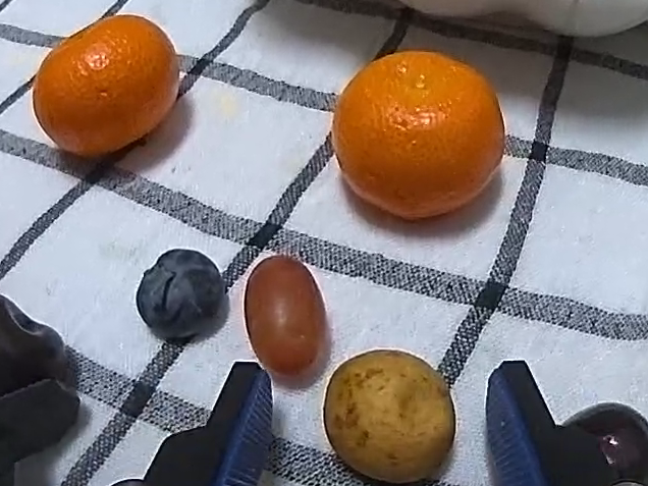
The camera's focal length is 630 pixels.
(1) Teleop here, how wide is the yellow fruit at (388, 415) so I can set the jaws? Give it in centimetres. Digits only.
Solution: 2.6
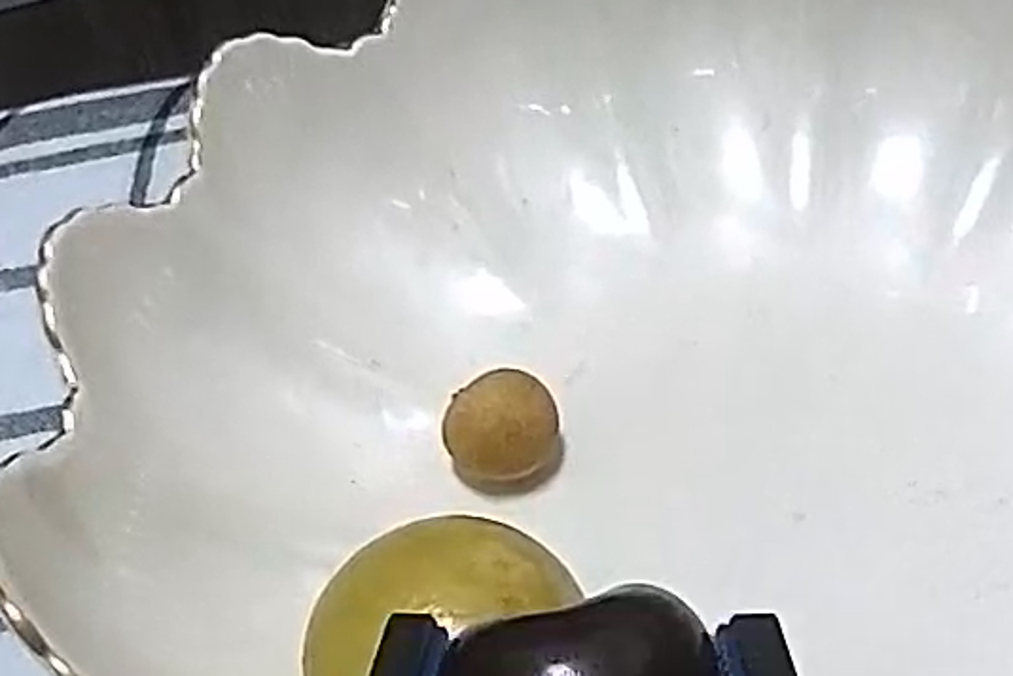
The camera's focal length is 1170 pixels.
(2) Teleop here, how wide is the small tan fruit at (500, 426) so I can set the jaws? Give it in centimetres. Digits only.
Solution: 2.4
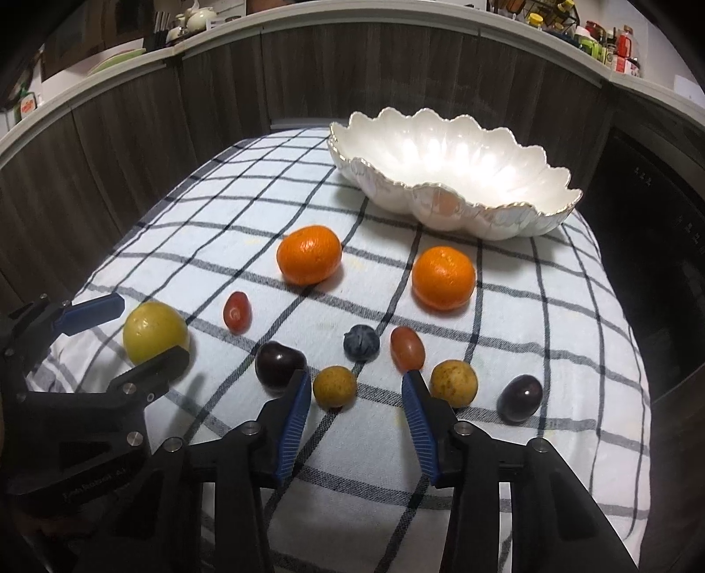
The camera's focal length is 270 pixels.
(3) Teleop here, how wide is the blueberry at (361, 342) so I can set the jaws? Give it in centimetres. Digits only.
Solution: 2.2
